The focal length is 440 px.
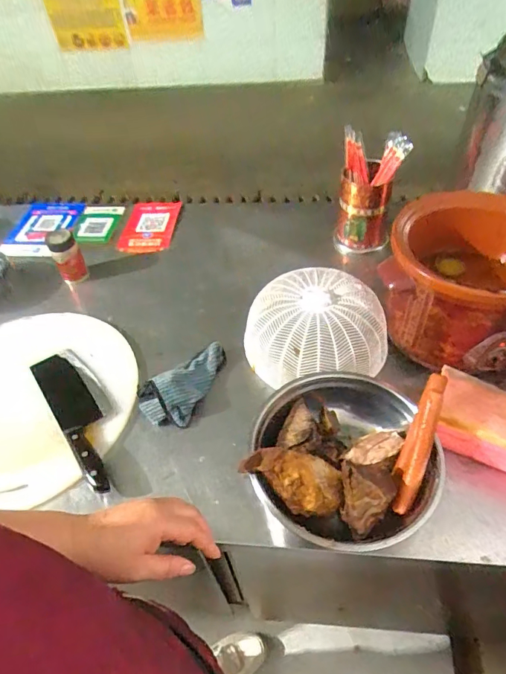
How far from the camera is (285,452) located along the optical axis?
56.0 centimetres

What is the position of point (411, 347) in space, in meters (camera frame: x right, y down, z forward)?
(0.257, 0.017, 0.717)

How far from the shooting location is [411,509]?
0.555 meters

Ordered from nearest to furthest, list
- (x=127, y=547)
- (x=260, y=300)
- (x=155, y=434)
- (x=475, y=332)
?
(x=127, y=547)
(x=475, y=332)
(x=155, y=434)
(x=260, y=300)

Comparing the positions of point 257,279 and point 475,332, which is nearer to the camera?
point 475,332

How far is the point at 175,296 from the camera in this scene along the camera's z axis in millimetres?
916

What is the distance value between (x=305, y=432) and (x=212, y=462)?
0.146 metres

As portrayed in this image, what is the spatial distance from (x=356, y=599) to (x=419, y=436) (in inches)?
17.98

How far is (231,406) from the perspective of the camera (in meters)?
0.709

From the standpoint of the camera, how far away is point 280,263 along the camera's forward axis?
3.460 feet

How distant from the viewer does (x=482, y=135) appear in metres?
0.740

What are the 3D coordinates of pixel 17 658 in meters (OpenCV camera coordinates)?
(-0.088, 0.120, 0.166)

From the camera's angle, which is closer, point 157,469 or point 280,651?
point 157,469

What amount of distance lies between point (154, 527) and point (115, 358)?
1.413 ft

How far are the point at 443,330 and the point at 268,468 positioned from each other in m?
0.325

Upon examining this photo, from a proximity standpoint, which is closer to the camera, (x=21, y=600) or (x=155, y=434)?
(x=21, y=600)

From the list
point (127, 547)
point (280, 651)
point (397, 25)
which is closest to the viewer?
point (127, 547)

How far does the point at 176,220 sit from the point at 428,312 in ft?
2.086

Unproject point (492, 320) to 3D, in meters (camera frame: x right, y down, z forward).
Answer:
(0.318, -0.022, 0.591)

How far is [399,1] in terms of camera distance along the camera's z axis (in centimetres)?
211.2

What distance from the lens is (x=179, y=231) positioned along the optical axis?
103.8 centimetres

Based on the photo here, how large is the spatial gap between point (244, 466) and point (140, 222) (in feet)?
2.452

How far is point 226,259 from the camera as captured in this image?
1057mm
